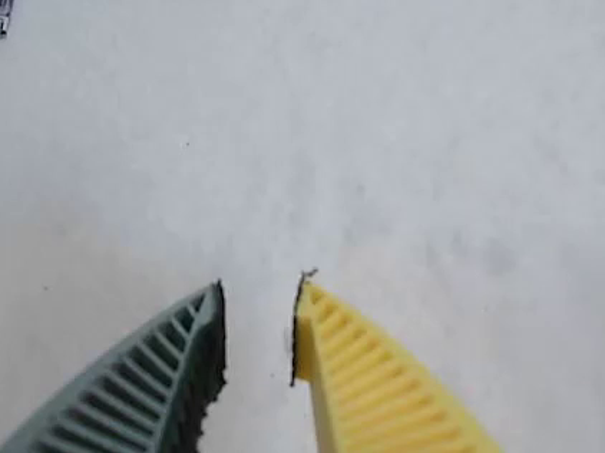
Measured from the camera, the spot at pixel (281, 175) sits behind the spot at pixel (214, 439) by 3.5 centimetres.
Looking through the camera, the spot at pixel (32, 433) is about 9.0 centimetres away.
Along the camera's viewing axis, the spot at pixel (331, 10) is 24.7 centimetres out.
